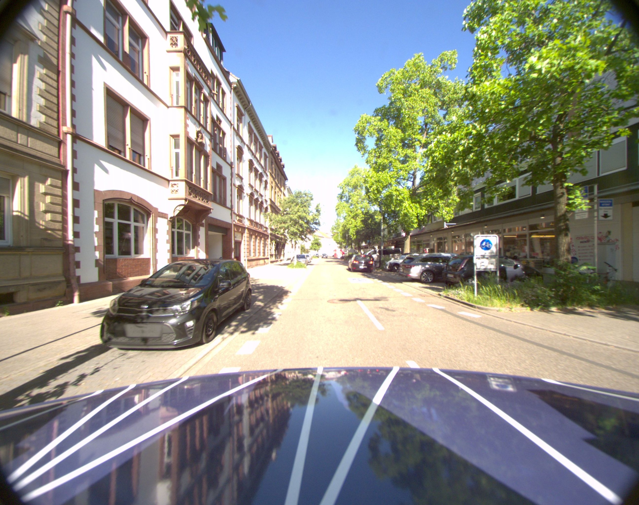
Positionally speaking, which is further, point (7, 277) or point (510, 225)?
point (510, 225)

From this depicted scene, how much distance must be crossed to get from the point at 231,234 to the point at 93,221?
1105cm

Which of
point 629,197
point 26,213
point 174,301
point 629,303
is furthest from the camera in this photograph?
point 629,197

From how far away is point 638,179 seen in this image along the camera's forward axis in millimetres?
9641

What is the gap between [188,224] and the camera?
13126 millimetres

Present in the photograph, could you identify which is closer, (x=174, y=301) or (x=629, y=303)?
(x=174, y=301)

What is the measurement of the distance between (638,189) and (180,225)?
76.4 feet

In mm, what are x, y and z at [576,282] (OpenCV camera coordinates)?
(7134, 778, 6267)

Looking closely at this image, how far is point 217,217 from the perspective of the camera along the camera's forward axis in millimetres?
16081

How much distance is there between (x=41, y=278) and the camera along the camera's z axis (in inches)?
240

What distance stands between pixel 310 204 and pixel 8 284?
1891cm

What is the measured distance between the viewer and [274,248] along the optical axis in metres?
33.9

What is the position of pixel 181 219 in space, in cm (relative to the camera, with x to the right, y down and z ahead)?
(-770, -195, 1239)

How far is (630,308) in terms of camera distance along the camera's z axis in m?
6.04

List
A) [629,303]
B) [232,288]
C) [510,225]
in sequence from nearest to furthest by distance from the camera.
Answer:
[232,288] < [629,303] < [510,225]

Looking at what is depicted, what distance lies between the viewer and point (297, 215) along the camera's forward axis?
21130 millimetres

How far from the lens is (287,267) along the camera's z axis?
83.1 feet

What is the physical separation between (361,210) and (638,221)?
124ft

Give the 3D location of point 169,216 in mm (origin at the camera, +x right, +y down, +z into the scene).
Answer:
(-7374, -1884, 10942)

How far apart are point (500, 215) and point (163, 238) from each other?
22365mm

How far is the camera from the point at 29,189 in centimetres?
586

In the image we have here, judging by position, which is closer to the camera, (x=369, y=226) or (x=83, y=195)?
(x=83, y=195)

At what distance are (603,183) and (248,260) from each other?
2404 cm
